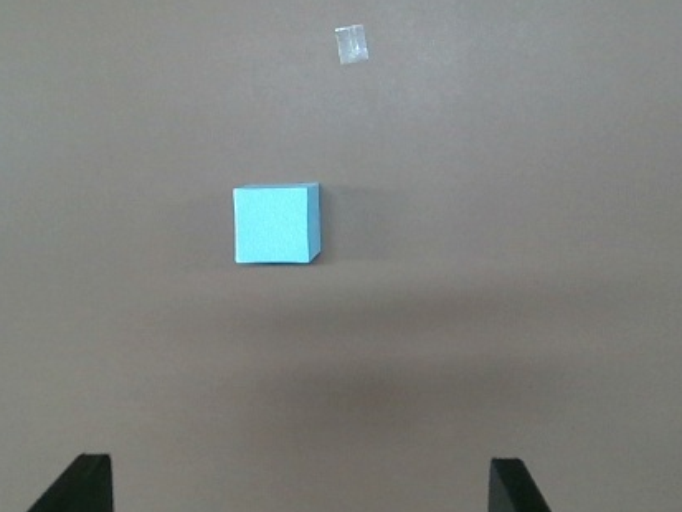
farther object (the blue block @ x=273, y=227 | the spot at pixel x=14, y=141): The spot at pixel x=14, y=141.
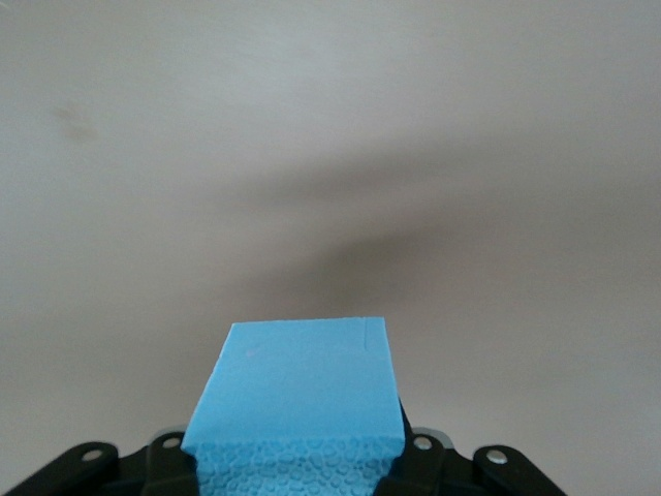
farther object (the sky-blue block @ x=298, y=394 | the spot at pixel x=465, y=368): The spot at pixel x=465, y=368.
